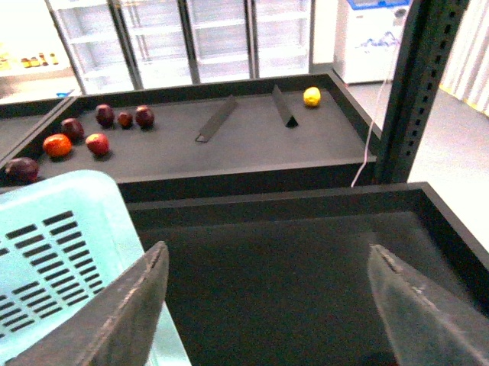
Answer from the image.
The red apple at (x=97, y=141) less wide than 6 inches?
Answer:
yes
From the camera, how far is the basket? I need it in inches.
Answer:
11.4 inches
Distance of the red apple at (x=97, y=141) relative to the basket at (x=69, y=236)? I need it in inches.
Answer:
32.8 inches
